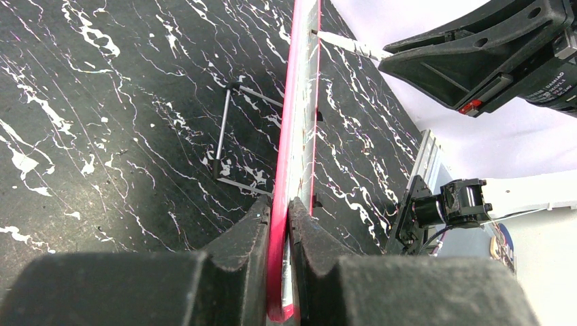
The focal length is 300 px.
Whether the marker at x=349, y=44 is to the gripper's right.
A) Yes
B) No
A)
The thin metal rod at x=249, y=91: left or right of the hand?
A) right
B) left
B)
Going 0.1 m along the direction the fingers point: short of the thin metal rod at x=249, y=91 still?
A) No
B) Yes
B)
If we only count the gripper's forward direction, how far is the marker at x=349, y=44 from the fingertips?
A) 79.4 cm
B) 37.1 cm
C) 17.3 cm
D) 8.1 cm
C)
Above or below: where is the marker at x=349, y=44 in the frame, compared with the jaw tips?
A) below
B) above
B)
